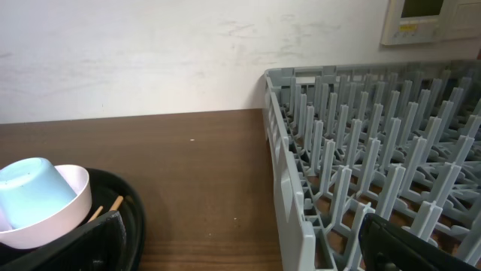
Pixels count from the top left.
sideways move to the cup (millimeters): 235 to the left
